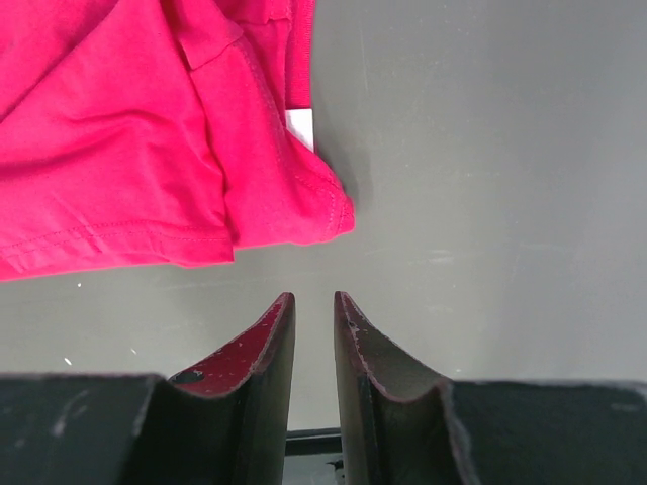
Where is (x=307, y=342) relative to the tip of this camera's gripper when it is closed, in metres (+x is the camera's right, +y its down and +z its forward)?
(-0.009, 0.056, 0.165)

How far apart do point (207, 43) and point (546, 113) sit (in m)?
0.181

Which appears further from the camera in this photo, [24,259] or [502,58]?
[24,259]

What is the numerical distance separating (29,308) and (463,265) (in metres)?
0.325

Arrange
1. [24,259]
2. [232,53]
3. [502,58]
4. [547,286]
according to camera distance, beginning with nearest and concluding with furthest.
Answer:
[232,53]
[502,58]
[24,259]
[547,286]

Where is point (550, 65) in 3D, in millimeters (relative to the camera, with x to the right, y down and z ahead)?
(119, -95, 205)

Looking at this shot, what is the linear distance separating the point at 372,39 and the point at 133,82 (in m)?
0.122

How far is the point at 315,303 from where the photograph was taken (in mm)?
293

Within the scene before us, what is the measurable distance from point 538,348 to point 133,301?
0.316 meters

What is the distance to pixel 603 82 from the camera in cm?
20.9

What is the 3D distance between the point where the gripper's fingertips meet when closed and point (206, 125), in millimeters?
114

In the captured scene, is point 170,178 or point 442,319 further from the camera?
point 442,319

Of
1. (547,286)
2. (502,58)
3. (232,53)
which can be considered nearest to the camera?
(232,53)

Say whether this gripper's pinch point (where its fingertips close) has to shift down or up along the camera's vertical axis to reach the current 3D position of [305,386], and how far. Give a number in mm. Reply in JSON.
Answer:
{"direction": "down", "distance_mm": 102}

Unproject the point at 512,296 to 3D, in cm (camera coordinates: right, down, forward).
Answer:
(13.7, 3.7, 28.6)

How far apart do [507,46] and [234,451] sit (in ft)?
0.732

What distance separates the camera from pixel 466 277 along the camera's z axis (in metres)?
0.278

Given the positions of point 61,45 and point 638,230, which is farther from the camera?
point 638,230

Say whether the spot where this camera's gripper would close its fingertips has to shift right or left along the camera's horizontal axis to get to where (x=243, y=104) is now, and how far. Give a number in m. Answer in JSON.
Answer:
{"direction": "left", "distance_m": 0.034}

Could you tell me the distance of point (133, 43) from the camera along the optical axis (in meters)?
0.185

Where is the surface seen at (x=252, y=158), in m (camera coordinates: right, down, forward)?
(-0.036, -0.044, 0.198)

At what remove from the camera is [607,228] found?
0.256 m

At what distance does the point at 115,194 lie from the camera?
226mm

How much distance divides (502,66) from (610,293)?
0.189 m

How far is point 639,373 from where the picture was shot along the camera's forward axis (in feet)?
1.076

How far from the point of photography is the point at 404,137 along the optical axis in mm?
227

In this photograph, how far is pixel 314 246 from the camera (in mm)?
266
